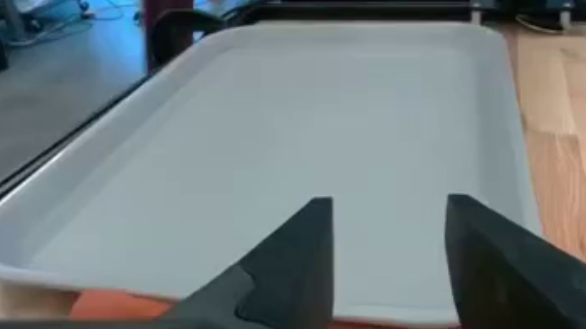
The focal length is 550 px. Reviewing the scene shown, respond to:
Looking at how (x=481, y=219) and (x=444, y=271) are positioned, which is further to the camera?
(x=444, y=271)

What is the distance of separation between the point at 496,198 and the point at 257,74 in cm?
32.3

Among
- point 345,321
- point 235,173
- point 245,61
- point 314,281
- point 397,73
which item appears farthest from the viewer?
point 245,61

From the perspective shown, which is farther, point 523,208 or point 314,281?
point 523,208

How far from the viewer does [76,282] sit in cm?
31.4

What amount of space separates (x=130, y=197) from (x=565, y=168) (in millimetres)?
321

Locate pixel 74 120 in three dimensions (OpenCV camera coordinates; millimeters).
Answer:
(-1025, -216, 2669)

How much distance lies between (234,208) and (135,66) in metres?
3.02

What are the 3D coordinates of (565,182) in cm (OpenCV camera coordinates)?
(19.0, 1.3, 36.5)

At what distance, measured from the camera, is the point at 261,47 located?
676 mm

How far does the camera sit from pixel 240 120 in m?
0.51

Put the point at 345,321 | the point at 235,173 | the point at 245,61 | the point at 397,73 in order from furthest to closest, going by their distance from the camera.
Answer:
the point at 245,61 > the point at 397,73 > the point at 235,173 > the point at 345,321

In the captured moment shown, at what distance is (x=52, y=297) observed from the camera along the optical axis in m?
0.34

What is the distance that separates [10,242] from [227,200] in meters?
0.14

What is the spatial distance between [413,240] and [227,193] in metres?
0.14

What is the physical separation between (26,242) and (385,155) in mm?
261

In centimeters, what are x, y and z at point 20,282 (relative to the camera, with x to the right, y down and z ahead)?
(-15.0, 6.5, 32.1)

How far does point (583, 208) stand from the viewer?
1.109 ft

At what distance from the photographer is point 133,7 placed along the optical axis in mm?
4404

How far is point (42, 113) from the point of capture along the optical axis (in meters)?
2.77

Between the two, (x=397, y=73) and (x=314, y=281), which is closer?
(x=314, y=281)

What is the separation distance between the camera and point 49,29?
407.8cm

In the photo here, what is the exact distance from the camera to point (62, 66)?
10.975ft
